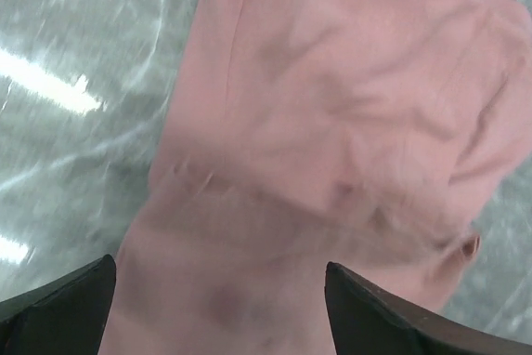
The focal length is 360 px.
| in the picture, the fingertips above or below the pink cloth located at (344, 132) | Below |
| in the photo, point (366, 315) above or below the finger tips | Below |
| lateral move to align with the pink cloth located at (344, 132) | Right 7.4 cm |
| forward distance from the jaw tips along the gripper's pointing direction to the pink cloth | 10.9 cm |
